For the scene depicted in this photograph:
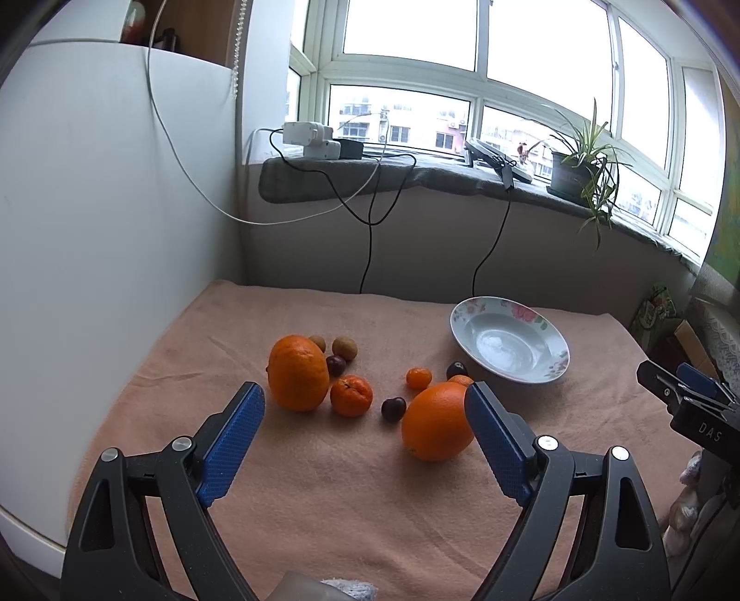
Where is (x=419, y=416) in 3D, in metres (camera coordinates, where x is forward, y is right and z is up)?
(0.214, 0.044, -0.087)

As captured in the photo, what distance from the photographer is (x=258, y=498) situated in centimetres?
18.0

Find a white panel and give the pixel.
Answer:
[115,230]

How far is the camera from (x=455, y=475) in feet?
0.688

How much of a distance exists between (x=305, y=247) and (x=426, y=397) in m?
0.421

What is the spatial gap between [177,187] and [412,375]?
38.9 centimetres

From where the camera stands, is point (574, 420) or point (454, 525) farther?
point (574, 420)

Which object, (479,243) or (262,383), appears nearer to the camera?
(262,383)

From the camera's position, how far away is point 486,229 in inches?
20.45

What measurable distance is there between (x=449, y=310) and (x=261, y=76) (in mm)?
615

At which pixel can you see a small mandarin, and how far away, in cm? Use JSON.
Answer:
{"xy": [418, 377], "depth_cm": 29.2}

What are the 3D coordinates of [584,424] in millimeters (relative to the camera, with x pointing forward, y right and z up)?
(242, 262, -140)

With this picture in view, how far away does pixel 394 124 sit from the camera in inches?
42.57

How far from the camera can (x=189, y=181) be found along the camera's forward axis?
1.074 feet

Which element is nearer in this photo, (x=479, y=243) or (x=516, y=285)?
(x=479, y=243)

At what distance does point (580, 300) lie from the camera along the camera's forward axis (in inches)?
23.84

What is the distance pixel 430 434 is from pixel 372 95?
4.285ft

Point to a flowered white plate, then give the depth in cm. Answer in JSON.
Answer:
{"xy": [550, 337], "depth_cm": 34.8}

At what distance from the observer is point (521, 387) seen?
30.2cm

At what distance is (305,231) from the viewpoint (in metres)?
0.537
